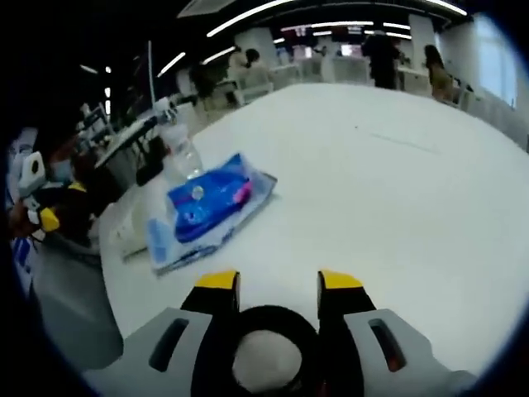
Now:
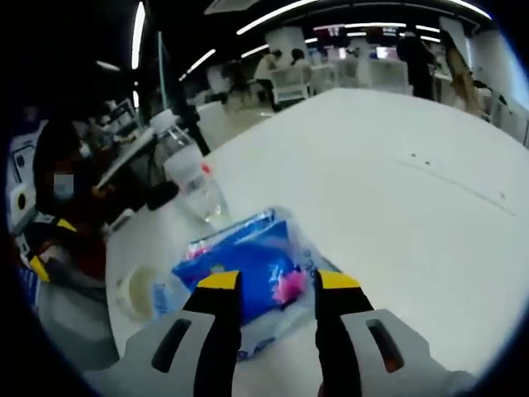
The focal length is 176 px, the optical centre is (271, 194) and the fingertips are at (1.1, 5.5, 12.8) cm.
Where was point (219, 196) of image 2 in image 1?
[197, 159]
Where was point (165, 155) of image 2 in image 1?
[161, 129]
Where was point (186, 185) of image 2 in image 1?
[175, 148]
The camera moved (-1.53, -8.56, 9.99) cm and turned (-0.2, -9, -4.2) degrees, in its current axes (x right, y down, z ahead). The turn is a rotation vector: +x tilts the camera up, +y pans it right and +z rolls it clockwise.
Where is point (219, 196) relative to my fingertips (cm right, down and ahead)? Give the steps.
In image 1: (197, 159)
Lens distortion: too large to triangulate
Depth by eye ≈ 24.6 cm
Right of the camera ≈ -7.5 cm
Down from the camera ≈ 0.2 cm
Offset = (right, down, depth) - fingertips = (-7.5, 0.2, 24.6) - (1.1, 5.5, 12.8) = (-8.6, -5.3, 11.8) cm
Between the fingers? no
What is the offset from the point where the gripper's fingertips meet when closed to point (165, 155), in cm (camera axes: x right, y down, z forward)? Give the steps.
In image 1: (161, 129)
Lens distortion: too large to triangulate
Depth by eye ≈ 18.9 cm
Right of the camera ≈ -13.3 cm
Down from the camera ≈ -5.0 cm
Offset = (right, down, depth) - fingertips = (-13.3, -5.0, 18.9) - (1.1, 5.5, 12.8) = (-14.4, -10.5, 6.1) cm
Between the fingers? no
